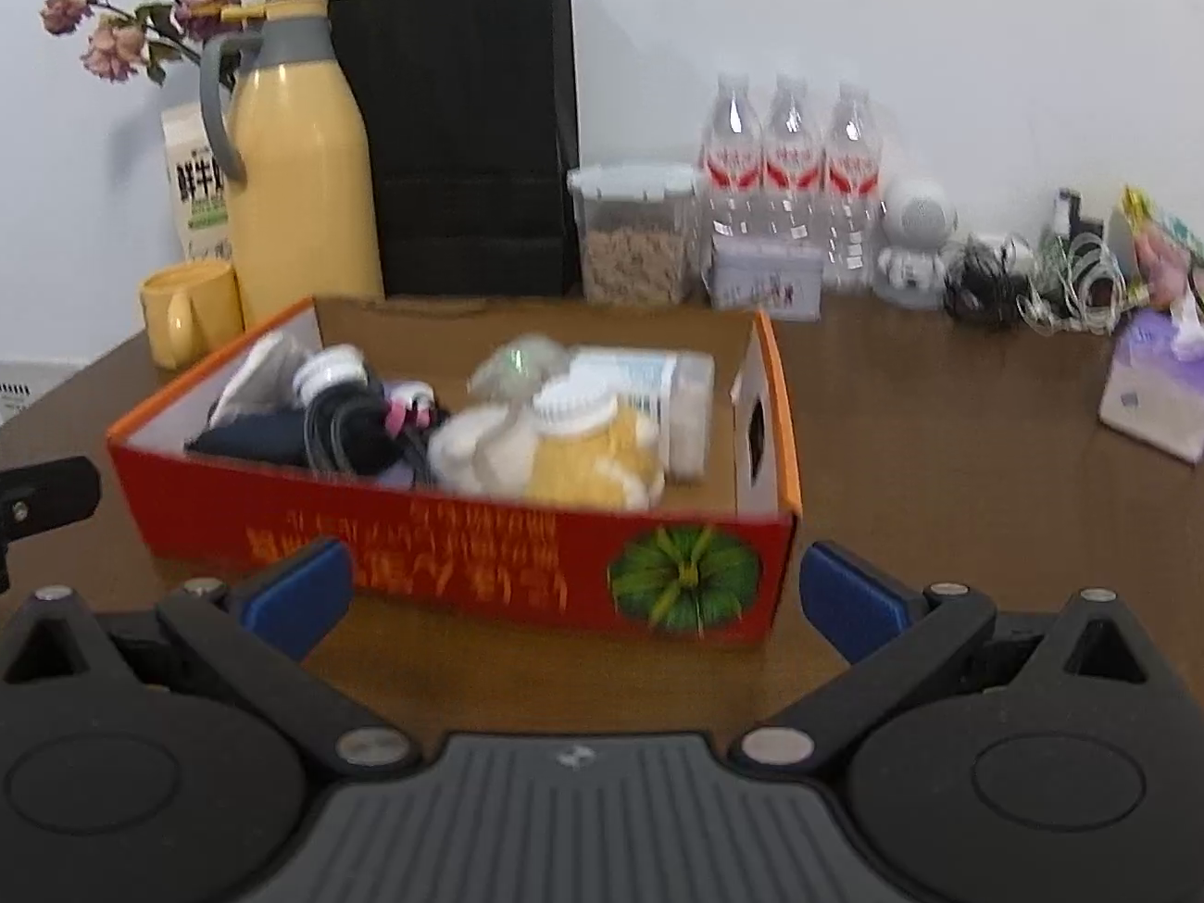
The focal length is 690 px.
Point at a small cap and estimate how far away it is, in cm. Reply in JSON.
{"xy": [569, 405], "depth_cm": 31.6}
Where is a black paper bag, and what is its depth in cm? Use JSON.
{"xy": [461, 74], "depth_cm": 60.0}
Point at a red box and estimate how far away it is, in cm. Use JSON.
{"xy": [496, 559], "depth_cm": 26.3}
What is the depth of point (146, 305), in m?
0.525
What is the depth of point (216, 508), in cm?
28.4
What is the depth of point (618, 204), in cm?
60.7
